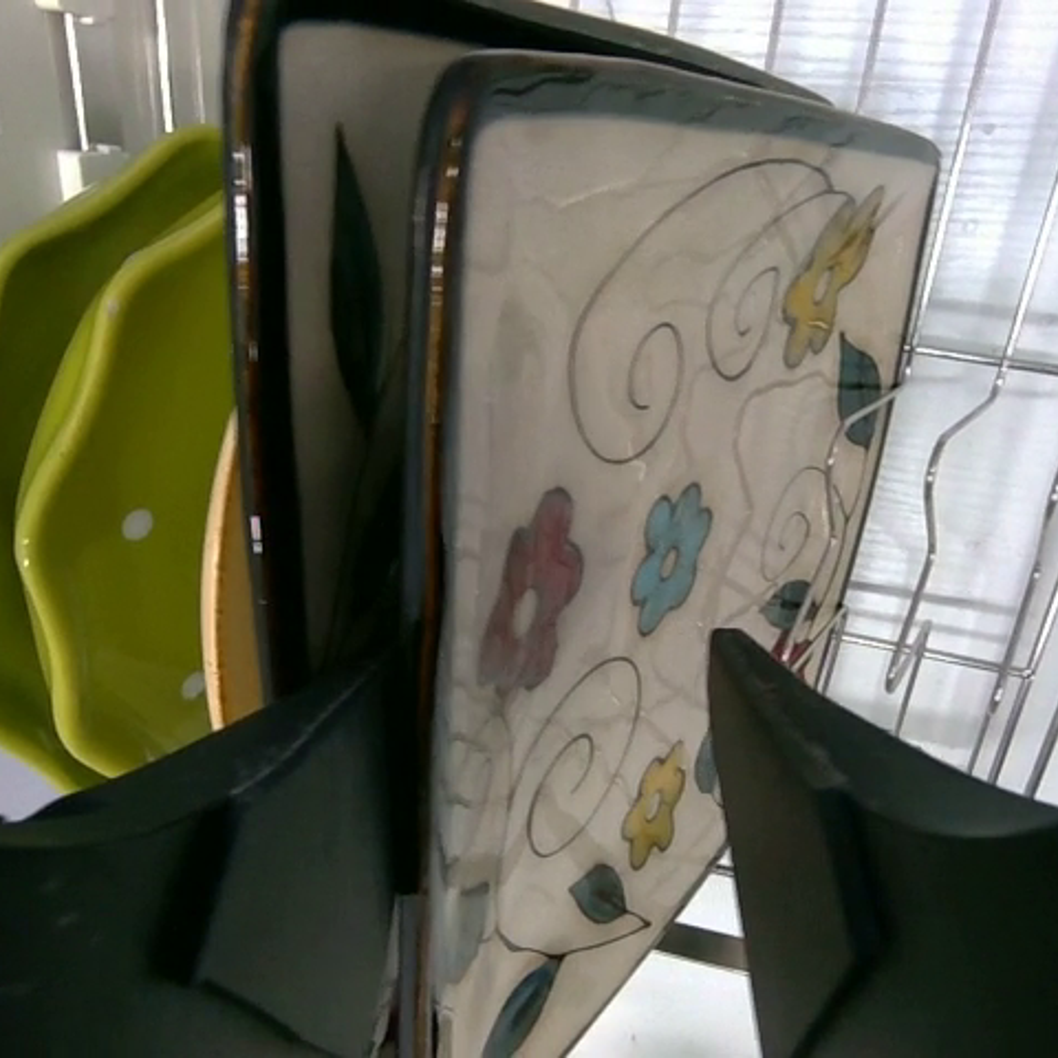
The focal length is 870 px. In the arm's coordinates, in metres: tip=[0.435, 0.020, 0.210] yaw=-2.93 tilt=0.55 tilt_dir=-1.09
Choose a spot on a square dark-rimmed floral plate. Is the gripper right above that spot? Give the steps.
Square dark-rimmed floral plate: at (666, 258)
Going straight down, the gripper lands at: (670, 417)
Error right in the picture ≈ 0.013 m
Error up in the picture ≈ 0.063 m
Picture right, in the arm's axes = (cos(yaw), sin(yaw)) = (cos(-2.93), sin(-2.93)) = (-0.978, -0.210)
Picture up, in the arm's axes = (-sin(yaw), cos(yaw)) = (0.210, -0.978)
Move = error right × picture right + error up × picture up = 0.013 × (-0.978, -0.210) + 0.063 × (0.210, -0.978) = (0.001, -0.064) m
Target = tip + move = (0.435, 0.020) + (0.001, -0.064) = (0.436, -0.044) m
Distance to move = √(0.001² + (-0.064)²) = 0.064 m
Lined up (within 0.02 m)? 0.064 ≥ 0.02, so no
